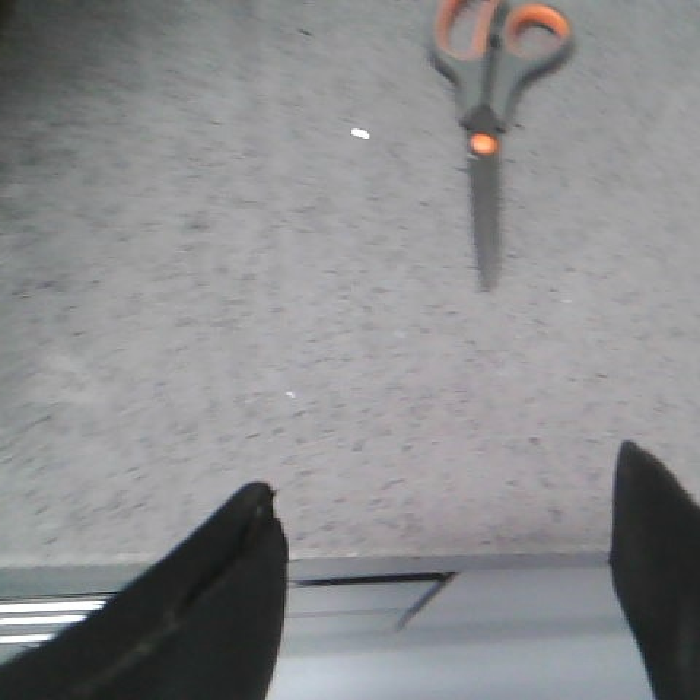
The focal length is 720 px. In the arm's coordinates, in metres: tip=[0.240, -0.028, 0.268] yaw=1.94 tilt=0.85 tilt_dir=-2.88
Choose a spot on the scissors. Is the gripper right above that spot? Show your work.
Scissors: at (490, 73)
Where the gripper would land: (403, 631)
Offset right in the picture: about 0.042 m
Offset up in the picture: about 0.273 m
Picture right, in the arm's axes = (cos(yaw), sin(yaw)) = (cos(1.94), sin(1.94)) = (-0.361, 0.933)
Picture up, in the arm's axes = (-sin(yaw), cos(yaw)) = (-0.933, -0.361)
Move = offset right * picture right + offset up * picture up = 0.042 * (-0.361, 0.933) + 0.273 * (-0.933, -0.361) = (-0.270, -0.059) m
New position = tip + move = (0.240, -0.028) + (-0.270, -0.059) = (-0.030, -0.087) m
Length of the move = sqrt((-0.270)^2 + (-0.059)^2) = 0.276 m
Lined up (within 0.02 m)? 0.276 >= 0.02, so no
